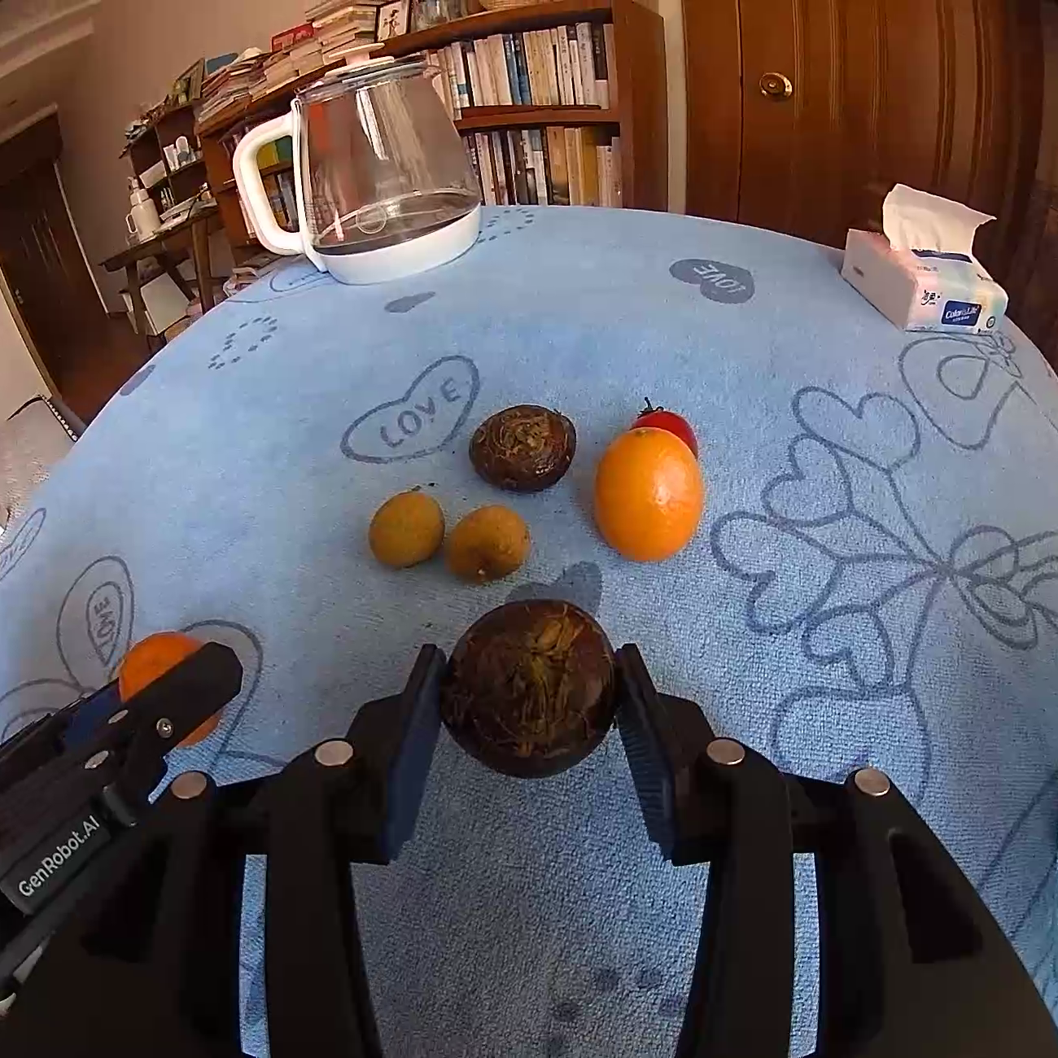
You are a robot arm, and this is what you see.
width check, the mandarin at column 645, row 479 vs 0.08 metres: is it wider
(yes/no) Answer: No
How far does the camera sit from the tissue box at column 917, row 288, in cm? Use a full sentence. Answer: In camera coordinates, the tissue box at column 917, row 288 has a depth of 23.2 centimetres.
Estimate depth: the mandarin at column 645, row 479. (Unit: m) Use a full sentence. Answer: The depth of the mandarin at column 645, row 479 is 0.150 metres.
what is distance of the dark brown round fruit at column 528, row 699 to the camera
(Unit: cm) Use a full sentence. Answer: From where the picture was taken, the dark brown round fruit at column 528, row 699 is about 10.1 centimetres away.
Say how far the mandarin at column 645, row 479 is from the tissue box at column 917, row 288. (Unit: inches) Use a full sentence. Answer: The distance of the mandarin at column 645, row 479 from the tissue box at column 917, row 288 is about 11.3 inches.
